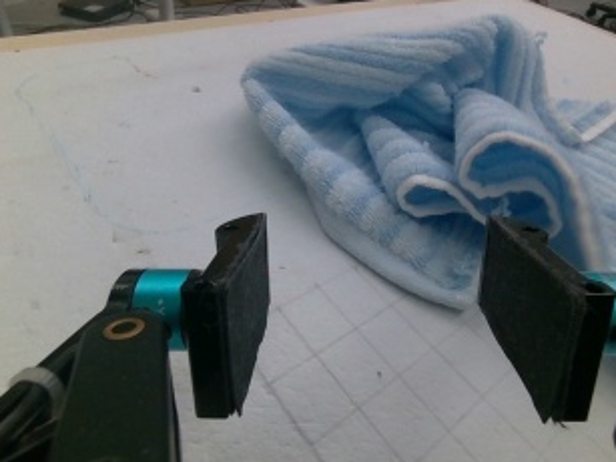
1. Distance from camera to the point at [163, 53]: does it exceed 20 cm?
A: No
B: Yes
B
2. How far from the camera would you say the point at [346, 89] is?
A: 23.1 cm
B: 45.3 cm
A
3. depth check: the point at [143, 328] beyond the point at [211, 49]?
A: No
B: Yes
A
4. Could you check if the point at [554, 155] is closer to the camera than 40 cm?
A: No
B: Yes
B
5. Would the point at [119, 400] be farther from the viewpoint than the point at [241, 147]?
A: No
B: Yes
A
